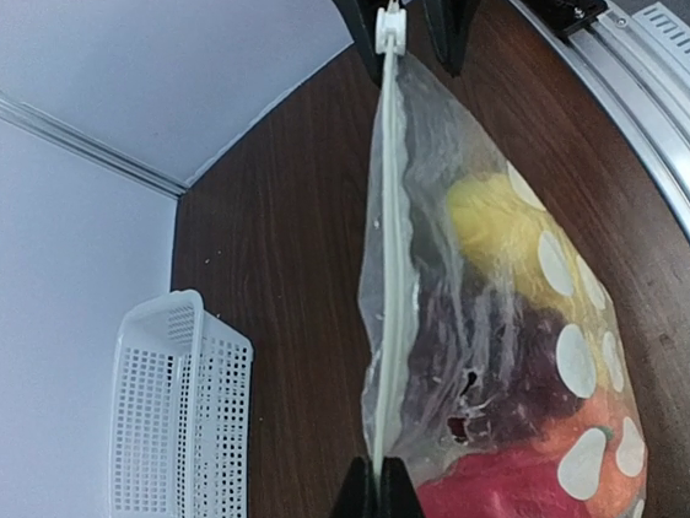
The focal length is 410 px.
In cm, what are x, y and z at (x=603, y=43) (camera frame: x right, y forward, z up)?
(24.9, 31.1, 21.3)

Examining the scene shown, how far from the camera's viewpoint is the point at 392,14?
121 mm

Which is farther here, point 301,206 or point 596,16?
point 301,206

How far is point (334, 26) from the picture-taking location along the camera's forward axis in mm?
608

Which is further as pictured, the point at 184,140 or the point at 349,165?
the point at 184,140

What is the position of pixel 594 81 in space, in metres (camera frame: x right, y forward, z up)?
(0.228, 0.309, 0.165)

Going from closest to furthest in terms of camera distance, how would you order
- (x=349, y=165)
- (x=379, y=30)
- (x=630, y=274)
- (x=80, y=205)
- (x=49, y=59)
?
(x=379, y=30) < (x=630, y=274) < (x=349, y=165) < (x=49, y=59) < (x=80, y=205)

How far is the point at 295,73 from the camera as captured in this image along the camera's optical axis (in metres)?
0.679

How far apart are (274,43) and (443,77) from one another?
0.335 m

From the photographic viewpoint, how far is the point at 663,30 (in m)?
0.266

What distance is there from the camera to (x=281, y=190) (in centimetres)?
56.9

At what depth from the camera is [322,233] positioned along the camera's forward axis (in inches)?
18.96

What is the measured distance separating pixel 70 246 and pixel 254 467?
494mm

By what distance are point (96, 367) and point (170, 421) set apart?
0.491 feet

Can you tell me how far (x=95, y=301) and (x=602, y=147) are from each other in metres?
0.740

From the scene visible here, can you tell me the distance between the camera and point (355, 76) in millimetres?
546

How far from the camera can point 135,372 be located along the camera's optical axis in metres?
0.561

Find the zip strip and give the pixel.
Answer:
[387,323]
